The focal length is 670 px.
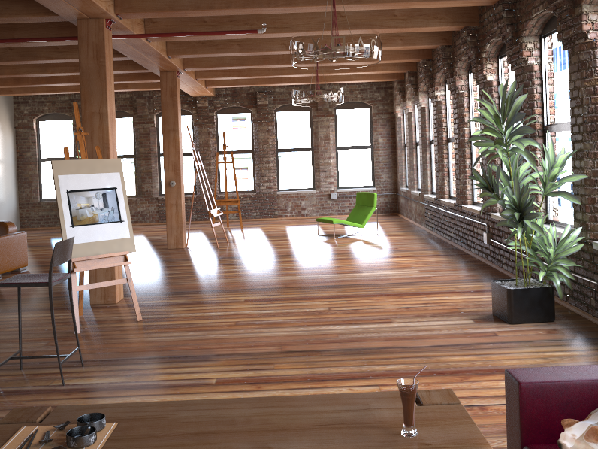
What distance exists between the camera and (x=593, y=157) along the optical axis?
5661 mm

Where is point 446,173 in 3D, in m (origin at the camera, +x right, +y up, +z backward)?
(2.55, 0.88, -11.47)

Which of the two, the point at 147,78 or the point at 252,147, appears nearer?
the point at 147,78

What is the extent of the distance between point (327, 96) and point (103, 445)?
312 inches

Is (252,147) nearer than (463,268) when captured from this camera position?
No

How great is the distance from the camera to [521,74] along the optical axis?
7.13 m

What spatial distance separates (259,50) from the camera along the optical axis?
32.5 feet

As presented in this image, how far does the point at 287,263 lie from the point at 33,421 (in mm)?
7046

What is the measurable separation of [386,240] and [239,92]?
6.41 m

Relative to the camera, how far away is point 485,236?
8.72 metres

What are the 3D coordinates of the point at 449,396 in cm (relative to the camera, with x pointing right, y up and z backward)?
(58, -66, -264)

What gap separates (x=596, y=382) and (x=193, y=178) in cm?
1453

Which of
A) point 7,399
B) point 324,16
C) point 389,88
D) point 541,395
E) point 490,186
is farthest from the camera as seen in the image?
point 389,88

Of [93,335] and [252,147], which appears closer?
[93,335]

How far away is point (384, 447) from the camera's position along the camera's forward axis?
2221 mm

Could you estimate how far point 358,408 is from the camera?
2.56 meters

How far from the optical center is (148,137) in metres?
16.3

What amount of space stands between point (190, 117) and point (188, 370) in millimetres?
12251

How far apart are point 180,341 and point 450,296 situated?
113 inches

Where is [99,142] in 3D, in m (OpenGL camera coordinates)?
(-2.15, 0.88, -7.13)

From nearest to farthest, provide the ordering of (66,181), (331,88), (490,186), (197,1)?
(490,186) < (66,181) < (197,1) < (331,88)

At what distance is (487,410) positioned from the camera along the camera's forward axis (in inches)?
155

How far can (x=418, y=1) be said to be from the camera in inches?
276
